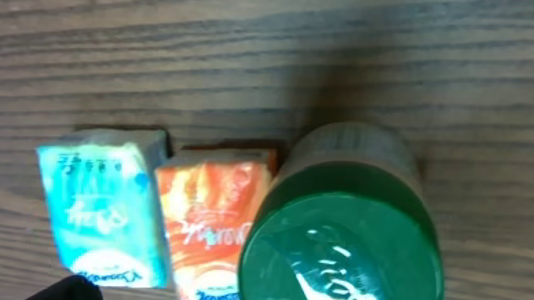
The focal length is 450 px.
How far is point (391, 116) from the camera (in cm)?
20.8
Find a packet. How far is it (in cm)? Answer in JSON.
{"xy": [101, 161], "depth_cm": 19.4}
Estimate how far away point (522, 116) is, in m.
0.203
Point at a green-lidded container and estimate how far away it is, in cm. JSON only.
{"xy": [342, 284], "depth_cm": 13.2}
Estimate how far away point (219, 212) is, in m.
0.201
